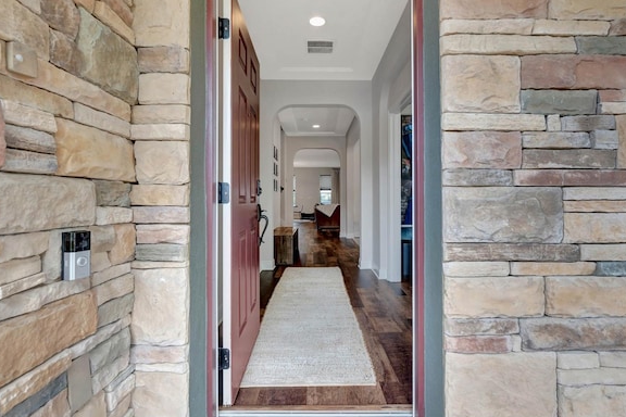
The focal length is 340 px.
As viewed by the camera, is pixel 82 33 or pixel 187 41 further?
pixel 187 41

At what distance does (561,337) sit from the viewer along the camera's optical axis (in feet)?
4.18

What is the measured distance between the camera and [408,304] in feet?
10.4

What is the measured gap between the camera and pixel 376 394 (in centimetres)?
172

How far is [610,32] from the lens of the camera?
1.28 metres

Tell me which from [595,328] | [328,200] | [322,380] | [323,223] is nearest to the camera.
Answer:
[595,328]

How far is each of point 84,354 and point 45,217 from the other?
455 millimetres

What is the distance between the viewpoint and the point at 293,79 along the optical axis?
452cm

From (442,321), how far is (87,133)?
1.43m

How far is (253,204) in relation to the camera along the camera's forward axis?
2255 mm

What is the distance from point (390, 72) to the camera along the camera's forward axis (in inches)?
140

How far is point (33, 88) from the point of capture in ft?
2.90

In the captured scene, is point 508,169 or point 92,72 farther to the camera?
point 508,169

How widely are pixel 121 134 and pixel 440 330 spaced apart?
1.44 m

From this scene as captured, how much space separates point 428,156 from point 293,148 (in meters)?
7.40

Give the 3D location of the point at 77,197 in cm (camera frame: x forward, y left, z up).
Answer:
(103, 71, 3)

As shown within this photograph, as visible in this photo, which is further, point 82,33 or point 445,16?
point 445,16

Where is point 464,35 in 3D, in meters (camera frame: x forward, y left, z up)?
(1.28, -0.59, 0.67)

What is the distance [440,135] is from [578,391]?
1.12 metres

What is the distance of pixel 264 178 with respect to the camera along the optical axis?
15.6ft

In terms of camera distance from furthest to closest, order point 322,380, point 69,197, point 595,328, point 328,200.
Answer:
point 328,200, point 322,380, point 595,328, point 69,197

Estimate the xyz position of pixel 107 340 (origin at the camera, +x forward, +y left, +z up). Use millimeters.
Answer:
(1177, 710, -456)

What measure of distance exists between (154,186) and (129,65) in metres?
0.46
